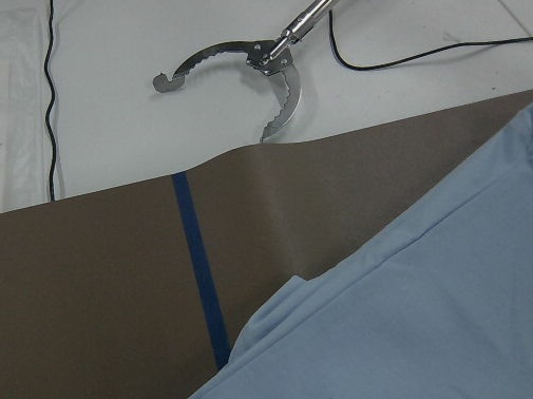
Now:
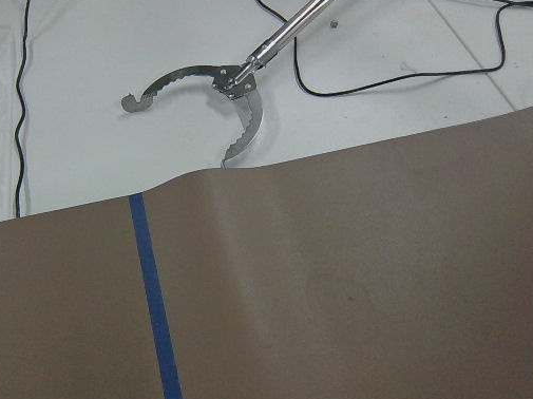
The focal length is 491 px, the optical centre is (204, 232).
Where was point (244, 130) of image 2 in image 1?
[281, 107]
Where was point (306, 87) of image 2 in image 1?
[344, 61]
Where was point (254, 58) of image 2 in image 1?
[290, 32]
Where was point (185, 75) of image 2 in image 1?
[217, 52]
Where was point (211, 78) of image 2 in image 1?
[245, 54]
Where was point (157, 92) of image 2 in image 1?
[189, 70]
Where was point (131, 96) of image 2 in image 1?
[163, 75]
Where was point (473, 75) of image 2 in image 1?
[521, 43]
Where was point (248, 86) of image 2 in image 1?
[284, 61]
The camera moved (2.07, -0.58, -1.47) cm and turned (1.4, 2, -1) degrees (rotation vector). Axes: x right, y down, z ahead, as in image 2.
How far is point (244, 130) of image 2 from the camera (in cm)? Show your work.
In image 1: (281, 107)
Lens distortion: small
Without the rotation = (281, 107) rotated by (-1.4, -2, 1) degrees = (265, 121)
Shift in x = 265 - 244 = 21 px
Pixels from centre = 265 - 204 = 61 px
Depth = (focal length · move right - pixels from centre · move ahead) / shift = (491 · 2.07 - 61 · (-1.47)) / 21 = (1016.37 - (-89.67)) / 21 = 1106.04 / 21 = 52.7 cm
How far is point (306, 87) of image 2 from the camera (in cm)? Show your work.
In image 1: (344, 61)
Lens distortion: small
Without the rotation = (344, 61) rotated by (-1.4, -2, 1) degrees = (327, 78)
Shift in x = 327 - 306 = 21 px
Pixels from centre = 327 - 204 = 123 px
Depth = (focal length · move right - pixels from centre · move ahead) / shift = (491 · 2.07 - 123 · (-1.47)) / 21 = (1016.37 - (-180.81)) / 21 = 1197.18 / 21 = 57.0 cm
